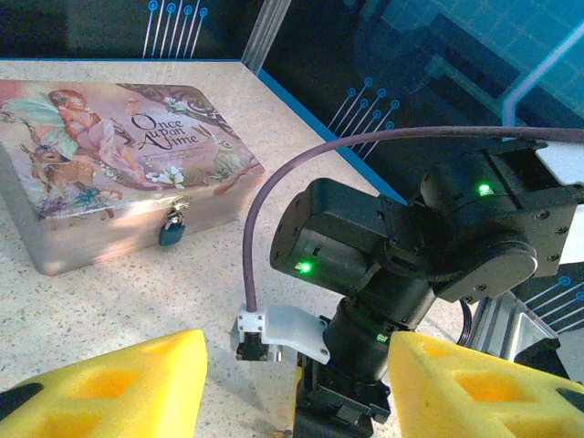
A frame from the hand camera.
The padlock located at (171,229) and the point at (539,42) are 61 centimeters apart.
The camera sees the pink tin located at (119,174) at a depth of 33 centimeters.
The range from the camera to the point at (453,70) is 63 centimeters.
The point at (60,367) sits 28 centimeters from the camera.
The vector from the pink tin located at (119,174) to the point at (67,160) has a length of 4 centimeters.
